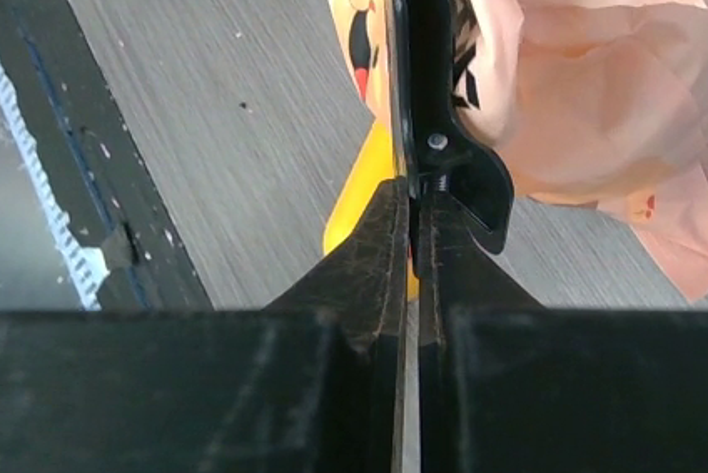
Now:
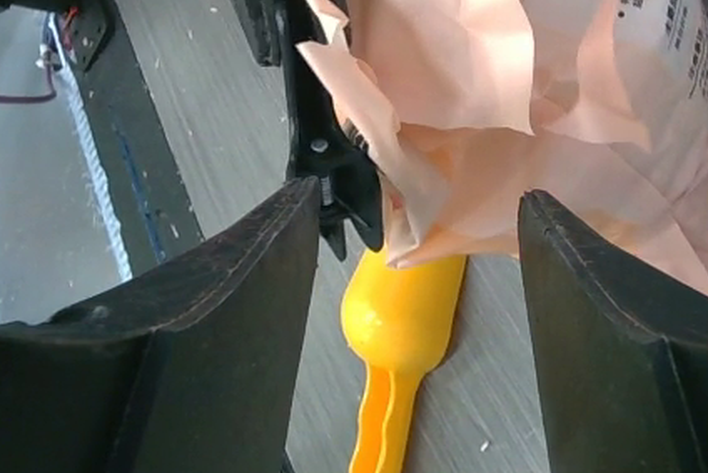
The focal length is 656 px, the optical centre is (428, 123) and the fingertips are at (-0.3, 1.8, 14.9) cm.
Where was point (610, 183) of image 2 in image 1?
[674, 128]
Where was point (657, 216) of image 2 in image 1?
[691, 158]
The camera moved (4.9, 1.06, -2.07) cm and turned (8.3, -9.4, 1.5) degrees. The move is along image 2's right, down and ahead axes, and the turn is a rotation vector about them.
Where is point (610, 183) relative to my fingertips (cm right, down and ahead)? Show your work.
Match in image 1: (674, 128)
Lens distortion: small
Without the rotation = (674, 128) rotated by (-8.3, 9.4, -1.5) degrees = (811, 220)
Disparity in x = 811 - 610 = 201 px
Pixels from centre = 811 - 428 = 383 px
Depth = (focal length * move right - pixels from centre * move ahead) / disparity = (656 * 4.9 - 383 * (-2.07)) / 201 = (3214.4 - (-792.81)) / 201 = 4007.21 / 201 = 19.9 cm
Right of the camera = (x - centre x) * depth / focal length = (610 - 428) * 19.9 / 656 = 5.5 cm
Down from the camera = (y - centre y) * depth / focal length = (183 - 123) * 19.9 / 656 = 1.8 cm
From the fingertips = (right, down, depth) - fingertips = (5.5, 1.8, 19.9) - (-0.3, 1.8, 14.9) = (5.8, 0.0, 5.0) cm
Between the fingers? no
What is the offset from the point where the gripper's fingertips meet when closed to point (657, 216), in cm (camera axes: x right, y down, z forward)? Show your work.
Match in image 1: (691, 158)
Lens distortion: small
Without the rotation = (691, 158) rotated by (-8.3, 9.4, -1.5) degrees = (835, 253)
Disparity in x = 835 - 657 = 178 px
Pixels from centre = 835 - 428 = 407 px
Depth = (focal length * move right - pixels from centre * move ahead) / disparity = (656 * 4.9 - 407 * (-2.07)) / 178 = (3214.4 - (-842.49)) / 178 = 4056.89 / 178 = 22.8 cm
Right of the camera = (x - centre x) * depth / focal length = (657 - 428) * 22.8 / 656 = 8.0 cm
Down from the camera = (y - centre y) * depth / focal length = (216 - 123) * 22.8 / 656 = 3.2 cm
From the fingertips = (right, down, depth) - fingertips = (8.0, 3.2, 22.8) - (-0.3, 1.8, 14.9) = (8.3, 1.4, 7.9) cm
Between the fingers? no
